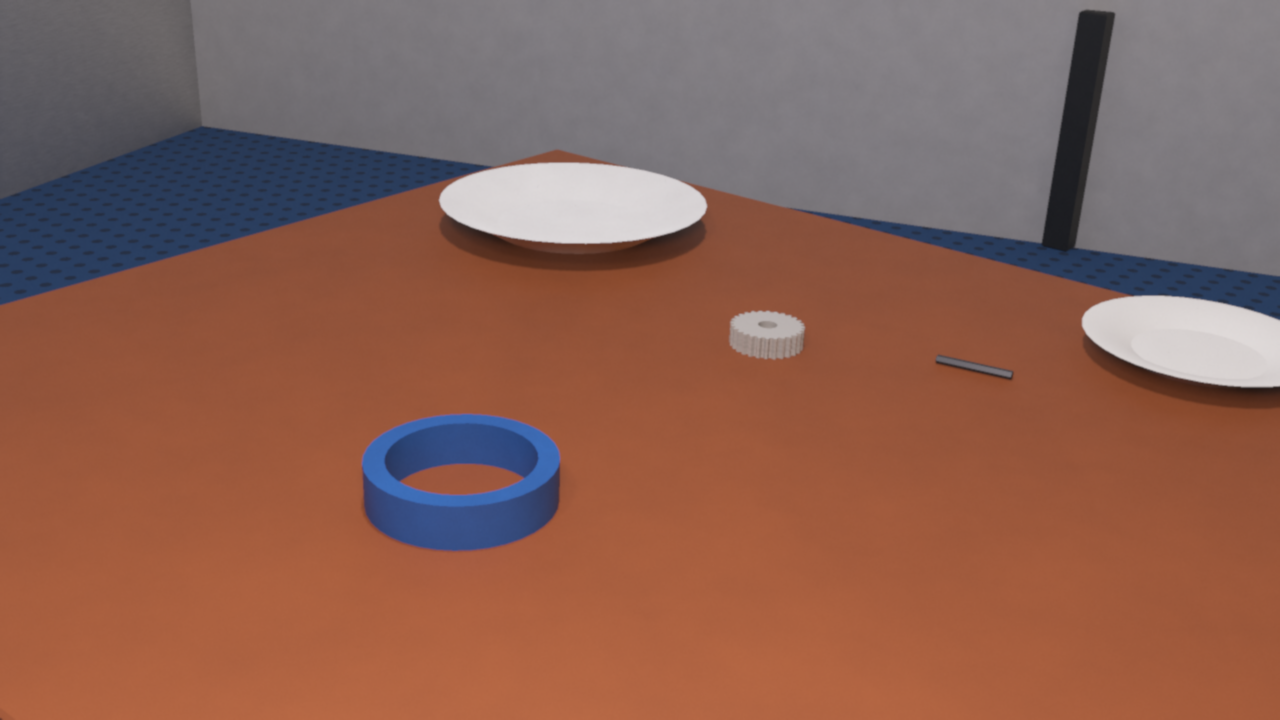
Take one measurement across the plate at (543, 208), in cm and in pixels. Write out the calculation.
Real size ≈ 20.4 cm
Edges: (443, 208), (705, 208)
Apparent size = 705 − 443 = 262 px
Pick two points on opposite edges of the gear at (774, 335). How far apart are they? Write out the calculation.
Real size ≈ 4.6 cm
Edges: (730, 332), (803, 337)
Apparent size = √((803 − 730)² + (337 − 332)²) = 73 px
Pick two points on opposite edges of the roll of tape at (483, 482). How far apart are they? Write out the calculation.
Real size ≈ 9.4 cm
Edges: (363, 482), (559, 482)
Apparent size = 559 − 363 = 196 px
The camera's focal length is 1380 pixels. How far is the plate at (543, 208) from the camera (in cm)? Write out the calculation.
Distance from the camera = focal length × real size / apparent size = 1380 × 20.4 / 262 = 107.5 cm
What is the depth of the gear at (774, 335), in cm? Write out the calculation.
Distance from the camera = focal length × real size / apparent size = 1380 × 4.6 / 73 = 87.0 cm
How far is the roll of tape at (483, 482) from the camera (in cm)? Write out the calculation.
Distance from the camera = focal length × real size / apparent size = 1380 × 9.4 / 196 = 66.2 cm
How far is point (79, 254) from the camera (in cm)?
290.3
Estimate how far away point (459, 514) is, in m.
0.64
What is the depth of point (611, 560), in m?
0.65
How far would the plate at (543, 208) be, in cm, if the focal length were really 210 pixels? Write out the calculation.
Distance from the camera = focal length × real size / apparent size = 210 × 20.4 / 262 = 16.4 cm
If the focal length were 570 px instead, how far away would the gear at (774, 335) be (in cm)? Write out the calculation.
Distance from the camera = focal length × real size / apparent size = 570 × 4.6 / 73 = 35.9 cm
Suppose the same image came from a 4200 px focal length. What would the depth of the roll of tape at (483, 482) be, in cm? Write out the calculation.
Distance from the camera = focal length × real size / apparent size = 4200 × 9.4 / 196 = 201.4 cm
